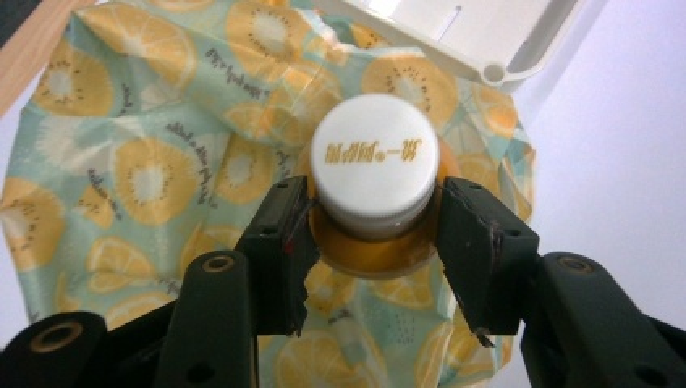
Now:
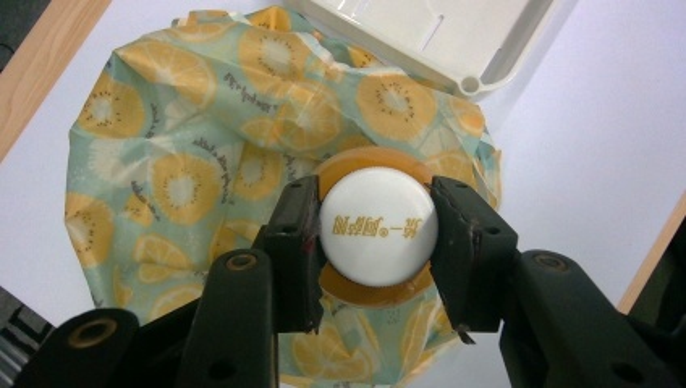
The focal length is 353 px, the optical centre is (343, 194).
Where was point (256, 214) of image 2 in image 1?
[241, 220]
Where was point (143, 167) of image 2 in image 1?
[104, 153]
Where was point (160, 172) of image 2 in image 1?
[125, 160]
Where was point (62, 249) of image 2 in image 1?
hidden
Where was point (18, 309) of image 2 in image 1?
out of view
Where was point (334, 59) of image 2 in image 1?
[337, 38]
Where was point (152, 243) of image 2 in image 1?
[112, 248]
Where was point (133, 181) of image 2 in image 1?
[91, 170]
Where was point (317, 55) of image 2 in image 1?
[319, 33]
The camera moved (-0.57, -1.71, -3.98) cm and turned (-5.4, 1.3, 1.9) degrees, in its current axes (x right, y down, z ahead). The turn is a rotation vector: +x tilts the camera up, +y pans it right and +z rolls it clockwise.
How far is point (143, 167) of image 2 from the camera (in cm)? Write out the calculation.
Match in image 1: (104, 153)
Lens distortion: small
Without the rotation = (104, 153) rotated by (5.4, -1.3, -1.9) degrees = (87, 126)
Disparity in x = 87 - 143 = -56 px
Pixels from centre = 87 - 343 = -256 px
Depth = (focal length * move right - pixels from centre * move ahead) / disparity = (353 * (-0.57) - (-256) * (-3.98)) / (-56) = (-201.21 - 1018.88) / (-56) = -1220.09 / (-56) = 21.8 cm
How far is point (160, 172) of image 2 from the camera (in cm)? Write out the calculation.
Match in image 1: (125, 160)
Lens distortion: small
Without the rotation = (125, 160) rotated by (5.4, -1.3, -1.9) degrees = (109, 133)
Disparity in x = 109 - 160 = -51 px
Pixels from centre = 109 - 343 = -234 px
Depth = (focal length * move right - pixels from centre * move ahead) / disparity = (353 * (-0.57) - (-234) * (-3.98)) / (-51) = (-201.21 - 931.32) / (-51) = -1132.53 / (-51) = 22.2 cm
